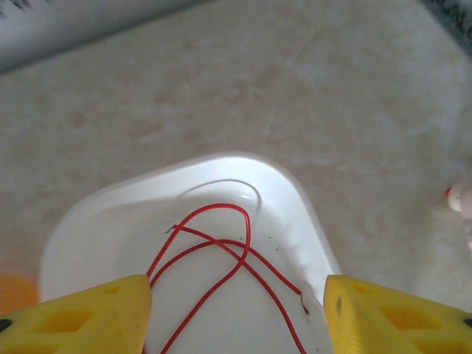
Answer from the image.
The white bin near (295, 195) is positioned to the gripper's right.
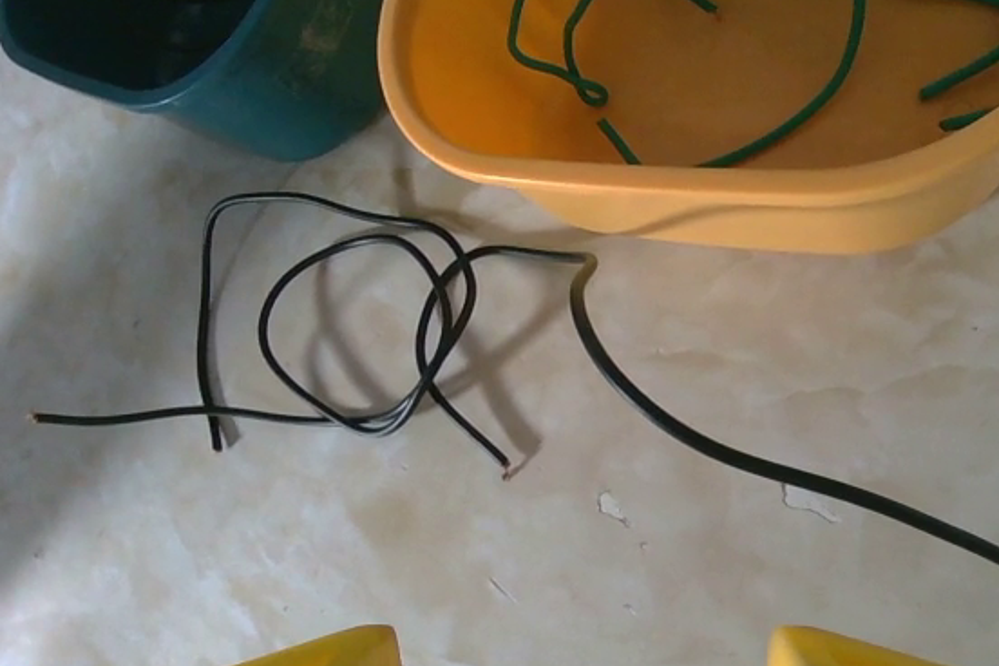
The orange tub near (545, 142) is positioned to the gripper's left.
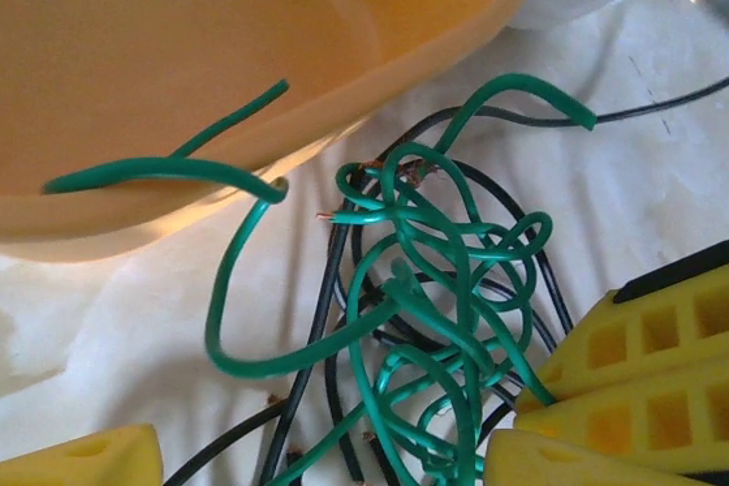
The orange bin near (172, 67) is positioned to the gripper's left.
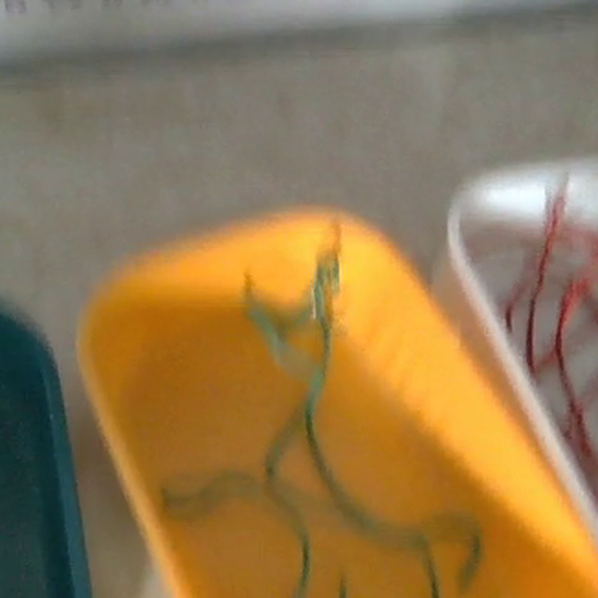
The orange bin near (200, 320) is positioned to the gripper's left.
